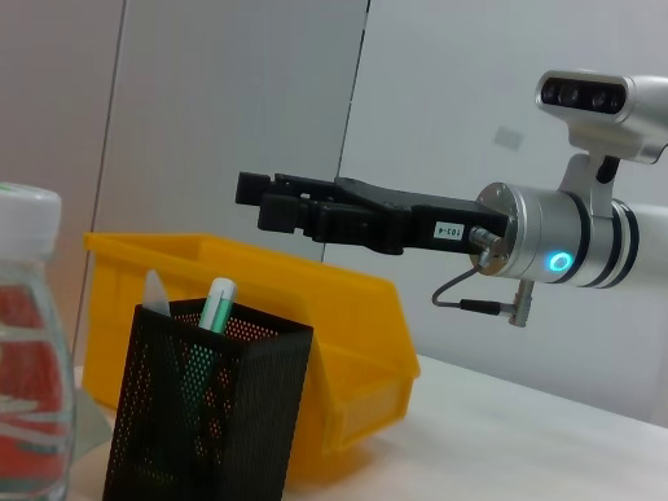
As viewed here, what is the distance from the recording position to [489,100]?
924 mm

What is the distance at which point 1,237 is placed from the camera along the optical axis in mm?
215

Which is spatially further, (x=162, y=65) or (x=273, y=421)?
(x=162, y=65)

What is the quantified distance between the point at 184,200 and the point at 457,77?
38.5cm

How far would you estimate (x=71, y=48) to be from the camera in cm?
58.1

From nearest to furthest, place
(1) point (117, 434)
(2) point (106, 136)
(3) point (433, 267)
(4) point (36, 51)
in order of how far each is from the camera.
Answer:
(1) point (117, 434) → (4) point (36, 51) → (2) point (106, 136) → (3) point (433, 267)

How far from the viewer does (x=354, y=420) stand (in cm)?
50.7

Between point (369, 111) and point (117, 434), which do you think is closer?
point (117, 434)

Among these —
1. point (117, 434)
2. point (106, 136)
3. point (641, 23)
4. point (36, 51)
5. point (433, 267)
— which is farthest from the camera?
point (433, 267)

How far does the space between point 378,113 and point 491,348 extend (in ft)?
1.043

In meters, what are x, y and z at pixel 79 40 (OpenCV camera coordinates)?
(-0.190, -0.157, 0.586)

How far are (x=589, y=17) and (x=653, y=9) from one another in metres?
0.063

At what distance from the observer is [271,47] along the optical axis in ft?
2.669

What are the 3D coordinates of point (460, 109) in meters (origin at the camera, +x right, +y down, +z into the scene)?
(0.149, -0.168, 0.939)

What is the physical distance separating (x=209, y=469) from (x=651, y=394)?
0.628 metres

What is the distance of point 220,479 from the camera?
1.281 feet

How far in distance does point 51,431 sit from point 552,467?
19.23 inches

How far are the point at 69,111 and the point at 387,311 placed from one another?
283 mm

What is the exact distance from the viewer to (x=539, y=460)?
0.643m

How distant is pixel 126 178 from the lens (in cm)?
66.2

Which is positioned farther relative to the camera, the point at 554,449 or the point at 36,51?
the point at 554,449

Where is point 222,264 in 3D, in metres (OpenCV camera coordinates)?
(-0.095, 0.012, 0.665)

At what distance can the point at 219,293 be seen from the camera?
0.455 meters
